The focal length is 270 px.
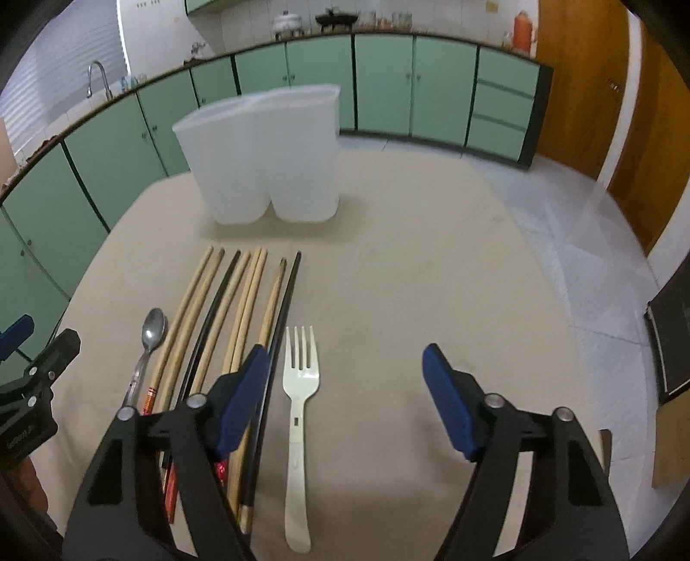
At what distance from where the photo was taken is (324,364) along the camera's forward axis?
0.545 ft

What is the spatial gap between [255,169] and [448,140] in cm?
164.2

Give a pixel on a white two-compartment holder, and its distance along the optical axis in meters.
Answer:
(262, 155), 0.203 meters

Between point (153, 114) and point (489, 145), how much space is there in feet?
6.64

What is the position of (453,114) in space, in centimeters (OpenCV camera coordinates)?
(65.1, -102.9, 128.6)

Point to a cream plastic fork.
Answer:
[299, 397]

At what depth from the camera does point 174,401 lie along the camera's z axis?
0.15 m

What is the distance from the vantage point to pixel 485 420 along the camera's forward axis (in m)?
0.07

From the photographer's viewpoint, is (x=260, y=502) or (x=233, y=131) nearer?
(x=260, y=502)

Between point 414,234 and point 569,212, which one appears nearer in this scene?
point 414,234

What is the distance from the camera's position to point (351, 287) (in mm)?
203

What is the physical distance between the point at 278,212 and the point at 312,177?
59 mm

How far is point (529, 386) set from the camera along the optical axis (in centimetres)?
14.2

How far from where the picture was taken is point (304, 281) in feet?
0.69

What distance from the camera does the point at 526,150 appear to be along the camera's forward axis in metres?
1.24

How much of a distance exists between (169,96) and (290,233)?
1.62 meters

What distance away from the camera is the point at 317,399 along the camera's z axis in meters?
0.15

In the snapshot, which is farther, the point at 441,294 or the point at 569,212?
the point at 569,212

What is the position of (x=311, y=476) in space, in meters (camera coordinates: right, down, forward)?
(-0.020, 0.110, 0.121)

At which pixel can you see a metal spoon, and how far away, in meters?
(148, 345), 0.169 meters
